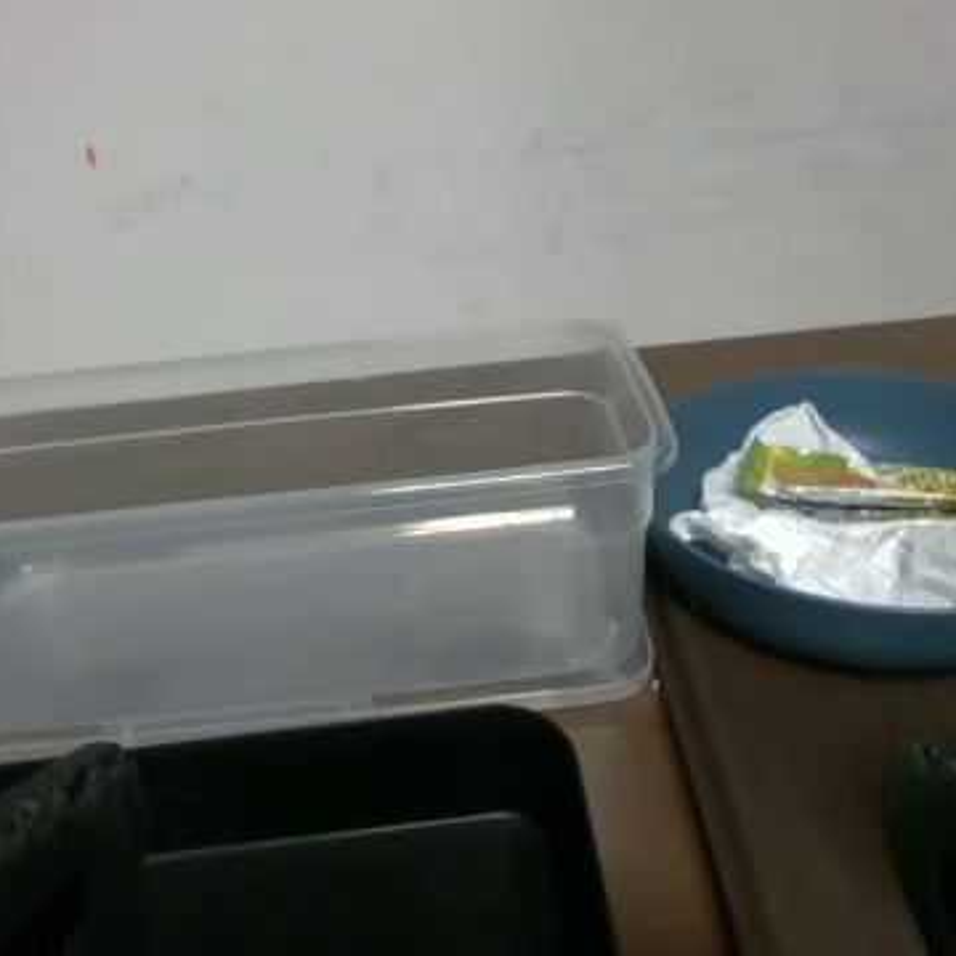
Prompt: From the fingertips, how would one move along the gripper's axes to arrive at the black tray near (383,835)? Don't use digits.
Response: Left four centimetres, down sixteen centimetres, forward fourteen centimetres.

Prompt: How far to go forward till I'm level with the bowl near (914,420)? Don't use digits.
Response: Thirty-four centimetres.

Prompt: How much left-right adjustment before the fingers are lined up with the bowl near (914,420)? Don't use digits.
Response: Right twenty-one centimetres.

